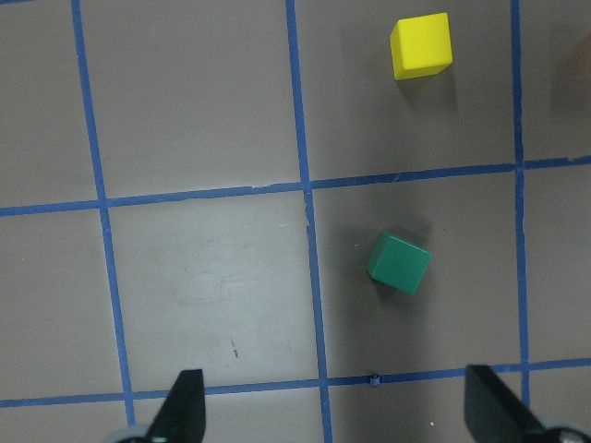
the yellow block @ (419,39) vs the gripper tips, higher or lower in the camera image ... higher
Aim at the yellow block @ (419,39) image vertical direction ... up
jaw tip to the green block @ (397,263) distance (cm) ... 30.2
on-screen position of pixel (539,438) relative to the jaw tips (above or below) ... below
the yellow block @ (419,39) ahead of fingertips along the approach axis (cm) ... 29.0
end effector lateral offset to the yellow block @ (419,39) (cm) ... 10.6 to the right
